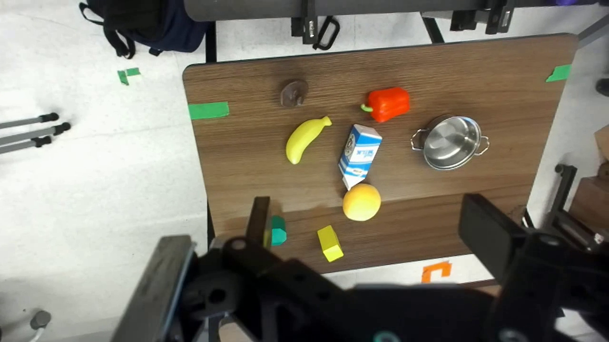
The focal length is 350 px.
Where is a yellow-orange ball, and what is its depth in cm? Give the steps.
Pixel: (361, 203)
Edge pixels: (342, 202), (381, 202)
Size in the image = 381 - 342 = 39 px
Physical size: about 7.1 cm
Depth = focal length * physical size / size in the image = 350 * 7.1 / 39 = 63.7 cm
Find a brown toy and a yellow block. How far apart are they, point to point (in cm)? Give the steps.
Brown toy: pixel (294, 93), depth: about 54.2 cm
Yellow block: pixel (329, 242), depth: about 67.2 cm
Difference across the image: about 26.6 cm
Depth difference = 67.2 - 54.2 = 13.0 cm
Total distance = sqrt(difference across the image^2 + depth difference^2) = sqrt(26.6^2 + 13.0^2) = 29.6 cm
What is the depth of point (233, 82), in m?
0.541
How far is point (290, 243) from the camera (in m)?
0.698
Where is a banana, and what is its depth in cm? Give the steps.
Pixel: (307, 138)
Edge pixels: (286, 157), (321, 118)
Size in the image = sqrt((321 - 286)^2 + (157 - 118)^2) = 52 px
Physical size: about 8.7 cm
Depth = focal length * physical size / size in the image = 350 * 8.7 / 52 = 58.6 cm
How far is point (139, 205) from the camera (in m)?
1.472
